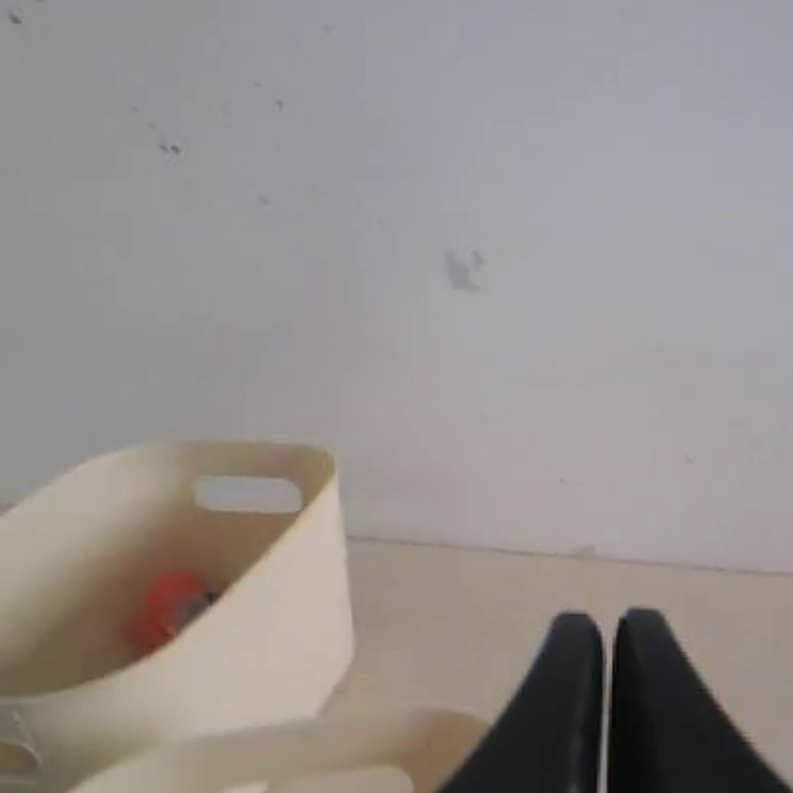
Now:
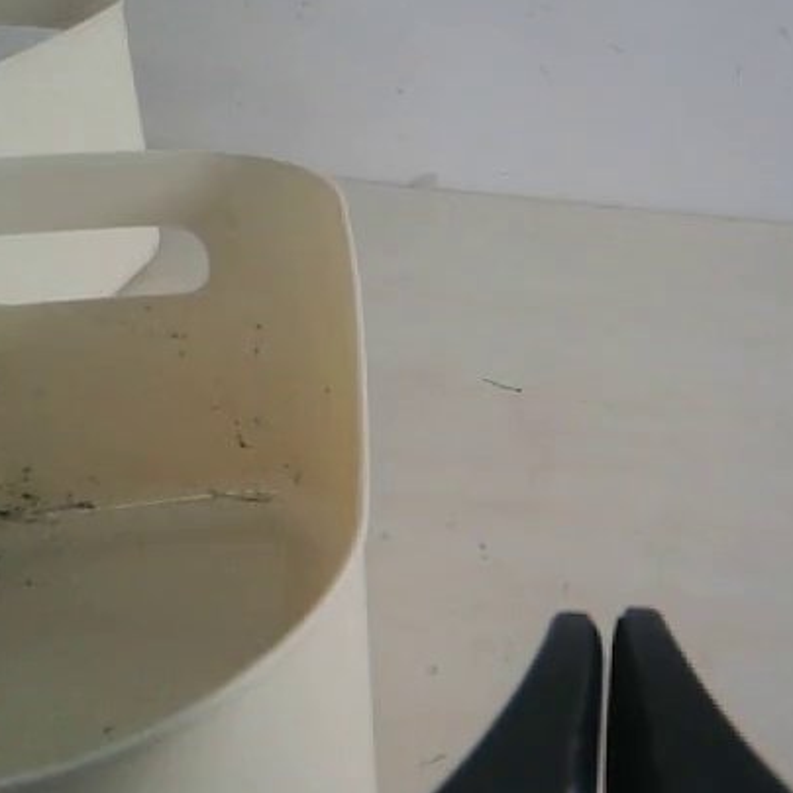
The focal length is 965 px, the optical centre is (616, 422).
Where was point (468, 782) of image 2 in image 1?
on the gripper
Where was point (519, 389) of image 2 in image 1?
out of view
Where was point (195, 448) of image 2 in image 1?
out of view
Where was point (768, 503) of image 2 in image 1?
out of view
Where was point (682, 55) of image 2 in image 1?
out of view
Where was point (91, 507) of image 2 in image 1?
out of view
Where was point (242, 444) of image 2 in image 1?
out of view
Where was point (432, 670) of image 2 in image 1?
out of view
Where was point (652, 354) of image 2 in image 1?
out of view
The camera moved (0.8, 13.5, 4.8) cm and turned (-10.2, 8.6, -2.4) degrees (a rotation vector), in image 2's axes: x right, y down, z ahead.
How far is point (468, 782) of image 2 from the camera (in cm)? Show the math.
Match in image 1: it moves with the camera, so can't triangulate
Depth by eye ≈ 7.9 cm
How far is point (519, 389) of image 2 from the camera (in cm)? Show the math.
Match in image 1: out of view, so can't triangulate
Depth by eye ≈ 48.5 cm
